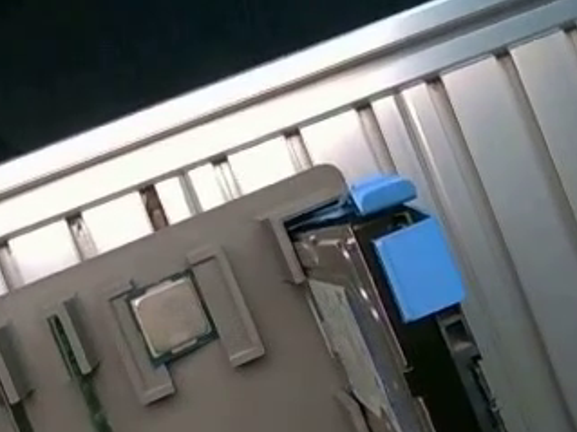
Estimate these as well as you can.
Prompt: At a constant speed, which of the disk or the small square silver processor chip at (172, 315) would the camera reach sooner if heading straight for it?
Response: the disk

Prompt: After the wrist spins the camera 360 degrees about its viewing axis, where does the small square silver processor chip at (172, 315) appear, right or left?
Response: left

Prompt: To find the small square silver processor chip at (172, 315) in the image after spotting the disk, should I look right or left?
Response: left

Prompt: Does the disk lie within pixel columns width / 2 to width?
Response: yes

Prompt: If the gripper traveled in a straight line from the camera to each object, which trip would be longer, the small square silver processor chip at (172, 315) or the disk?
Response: the small square silver processor chip

